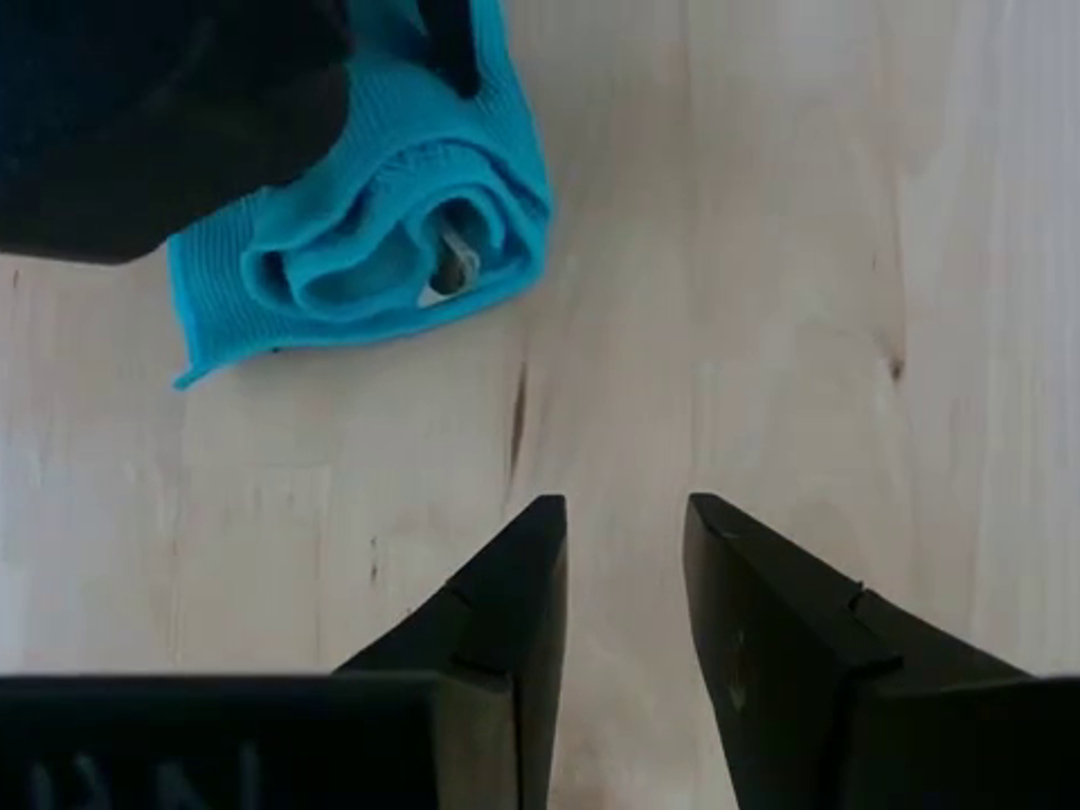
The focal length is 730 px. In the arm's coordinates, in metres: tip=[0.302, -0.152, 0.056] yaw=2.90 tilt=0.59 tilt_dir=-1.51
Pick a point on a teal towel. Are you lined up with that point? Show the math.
Teal towel: at (370, 208)
Where the gripper would land: (649, 550)
Offset right in the image: about -0.056 m
Offset up in the image: about 0.073 m
Image right, in the arm's axes = (cos(yaw), sin(yaw)) = (cos(2.90), sin(2.90)) = (-0.971, 0.239)
Image up, in the arm's axes = (-sin(yaw), cos(yaw)) = (-0.239, -0.971)
Move = offset right * image right + offset up * image up = -0.056 * (-0.971, 0.239) + 0.073 * (-0.239, -0.971) = (0.037, -0.084) m
Goal = tip + move = (0.302, -0.152) + (0.037, -0.084) = (0.339, -0.236) m
Length of the move = sqrt(0.037^2 + (-0.084)^2) = 0.092 m
Lined up (within 0.02 m)? 0.092 >= 0.02, so no
